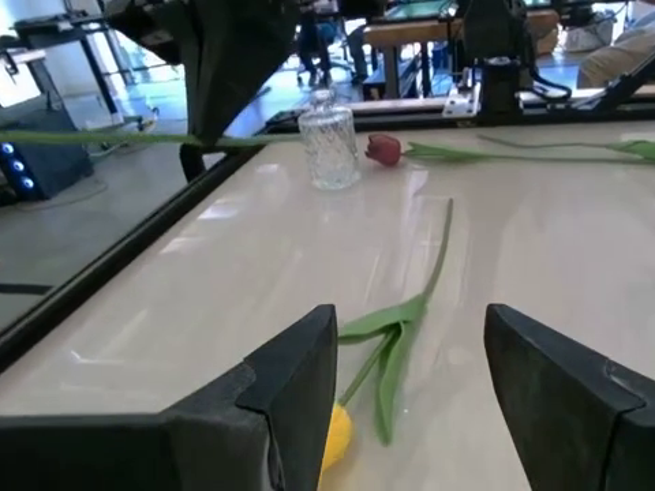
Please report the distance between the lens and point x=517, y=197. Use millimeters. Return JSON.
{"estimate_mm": 448}
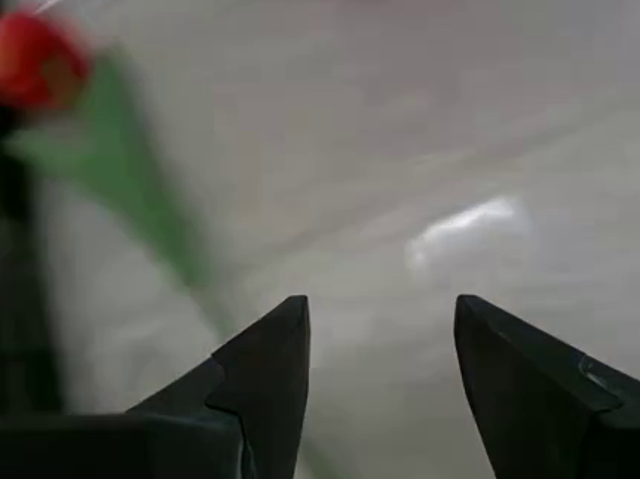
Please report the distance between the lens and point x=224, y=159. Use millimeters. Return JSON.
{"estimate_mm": 179}
